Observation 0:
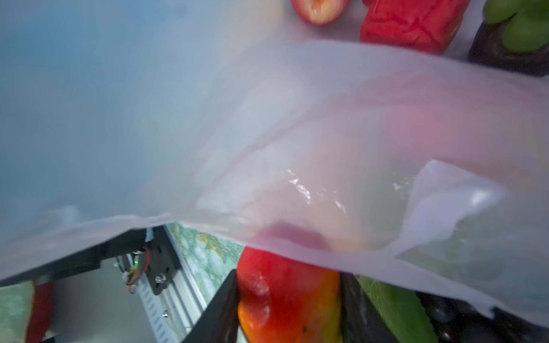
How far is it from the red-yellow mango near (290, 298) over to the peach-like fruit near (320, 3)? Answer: Approximately 21.0 cm.
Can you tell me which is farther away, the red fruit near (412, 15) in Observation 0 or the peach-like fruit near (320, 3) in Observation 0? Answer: Looks like the peach-like fruit.
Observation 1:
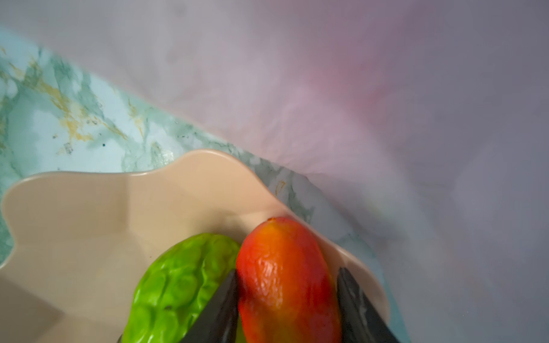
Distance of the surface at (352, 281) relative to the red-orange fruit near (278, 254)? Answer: About 3.0 cm.
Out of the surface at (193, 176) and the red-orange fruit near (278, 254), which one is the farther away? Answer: The surface at (193, 176) is the farther one.
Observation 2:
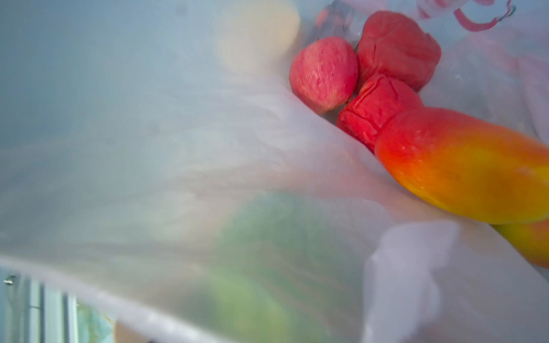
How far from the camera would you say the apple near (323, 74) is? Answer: Looks like 16.8 cm.
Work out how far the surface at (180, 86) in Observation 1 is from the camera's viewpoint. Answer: Depth: 16.9 cm.
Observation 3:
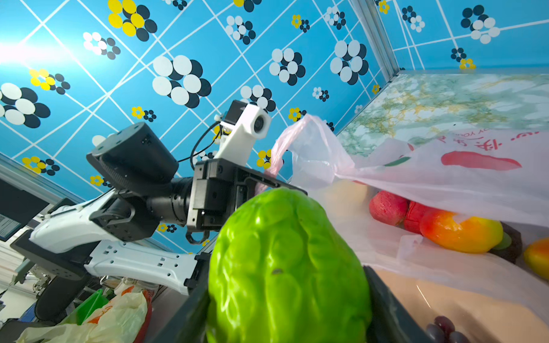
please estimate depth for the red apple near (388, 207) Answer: Around 33.3 cm.
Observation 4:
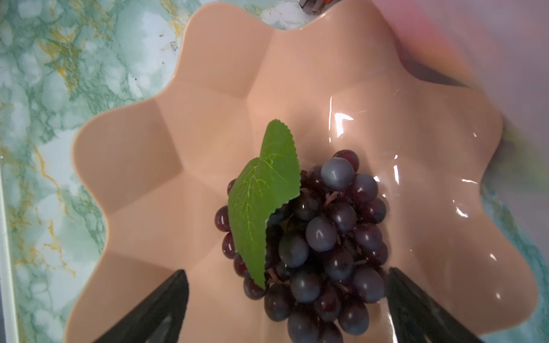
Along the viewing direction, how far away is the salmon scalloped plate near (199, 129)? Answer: Its depth is about 14.4 cm.
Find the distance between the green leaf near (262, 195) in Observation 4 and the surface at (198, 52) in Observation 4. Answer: About 9.3 cm, straight-line.
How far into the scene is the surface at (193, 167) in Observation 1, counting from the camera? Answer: 11.4 cm.
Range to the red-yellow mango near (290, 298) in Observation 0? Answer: About 7.9 cm from the camera.
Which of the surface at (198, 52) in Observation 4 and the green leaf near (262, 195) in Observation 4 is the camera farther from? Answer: Farther: the surface at (198, 52) in Observation 4
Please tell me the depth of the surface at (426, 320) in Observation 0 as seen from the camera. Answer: 10.8 cm from the camera.
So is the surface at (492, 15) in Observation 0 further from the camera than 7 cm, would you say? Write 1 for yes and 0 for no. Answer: 1
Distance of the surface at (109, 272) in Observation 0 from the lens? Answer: Somewhere near 43.6 cm.
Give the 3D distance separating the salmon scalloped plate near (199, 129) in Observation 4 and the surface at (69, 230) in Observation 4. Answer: About 13.9 cm apart.
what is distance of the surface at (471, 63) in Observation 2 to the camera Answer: Depth: 19.4 cm.
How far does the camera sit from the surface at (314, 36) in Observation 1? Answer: Roughly 16.0 cm from the viewpoint.
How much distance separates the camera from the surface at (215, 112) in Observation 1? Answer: The camera is 16.6 cm from the surface at (215, 112) in Observation 1.
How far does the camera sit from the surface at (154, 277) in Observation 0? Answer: About 34.1 cm from the camera.
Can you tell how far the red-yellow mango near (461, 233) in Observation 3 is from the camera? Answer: Approximately 21.9 cm.
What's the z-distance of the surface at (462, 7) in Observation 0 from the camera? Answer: That's 12.0 cm.
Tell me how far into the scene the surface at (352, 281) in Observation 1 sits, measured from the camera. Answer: It's 7.8 cm away.
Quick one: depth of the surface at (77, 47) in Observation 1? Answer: About 17.7 cm.
